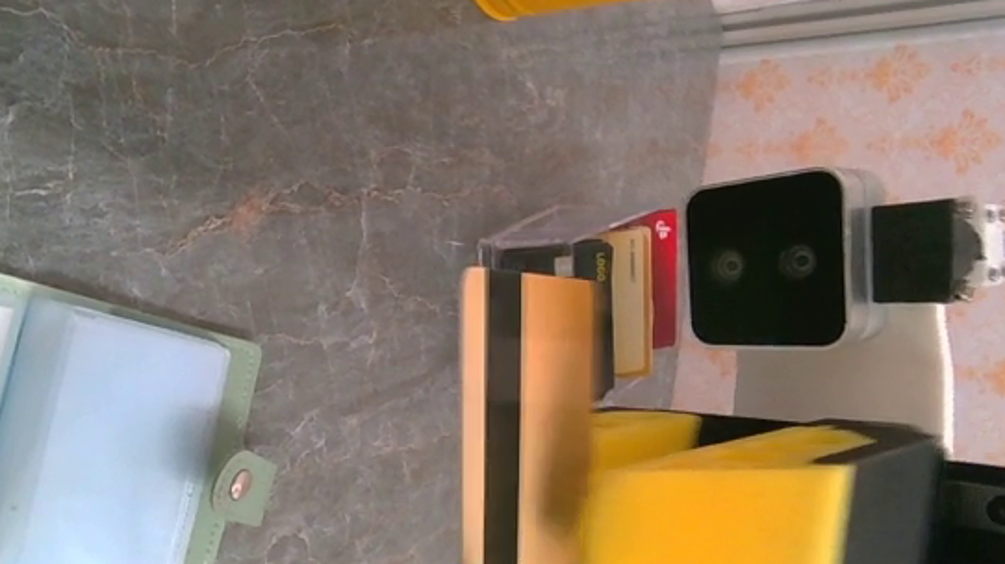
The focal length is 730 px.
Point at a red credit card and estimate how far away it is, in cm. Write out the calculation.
Position in the image: (666, 238)
Edge pixels: (655, 212), (655, 347)
Span in pixels = 347 − 212 = 135 px
True span ≈ 8.0 cm
Distance from the camera = focal length × true span / span in pixels = 730 × 8.0 / 135 = 43.3 cm
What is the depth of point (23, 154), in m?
0.189
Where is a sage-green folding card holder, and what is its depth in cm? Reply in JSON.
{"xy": [63, 470], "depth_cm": 20.2}
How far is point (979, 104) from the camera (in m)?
0.644
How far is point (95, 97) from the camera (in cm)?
20.3
